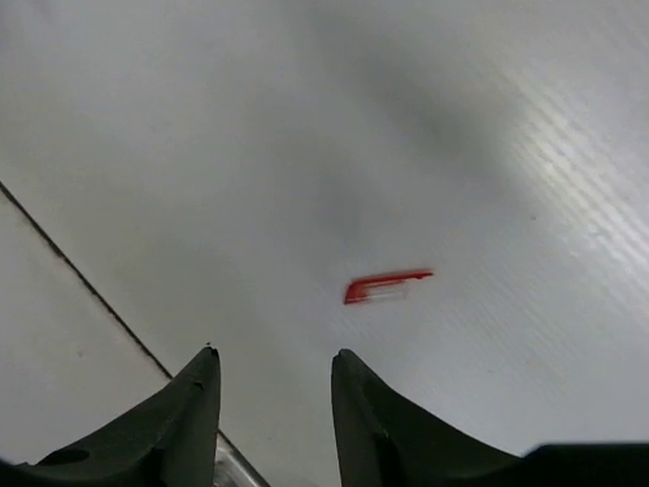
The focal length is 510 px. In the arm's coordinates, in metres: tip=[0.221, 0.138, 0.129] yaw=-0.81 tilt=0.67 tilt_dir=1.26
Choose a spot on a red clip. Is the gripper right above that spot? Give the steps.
Red clip: at (361, 288)
Spot straight below the gripper: (372, 256)
Offset right in the picture ≈ -0.006 m
Offset up in the picture ≈ -0.019 m
Picture right, in the arm's axes = (cos(yaw), sin(yaw)) = (cos(-0.81), sin(-0.81)) = (0.689, -0.724)
Picture up, in the arm's axes = (-sin(yaw), cos(yaw)) = (0.724, 0.689)
Move = offset right × picture right + offset up × picture up = -0.006 × (0.689, -0.724) + (-0.019) × (0.724, 0.689) = (-0.018, -0.009) m
New position = tip + move = (0.221, 0.138) + (-0.018, -0.009) = (0.203, 0.129) m
Length of the move = √((-0.018)² + (-0.009)²) = 0.02012 m
Lined up (within 0.02 m)? 0.02012 ≥ 0.02, so no
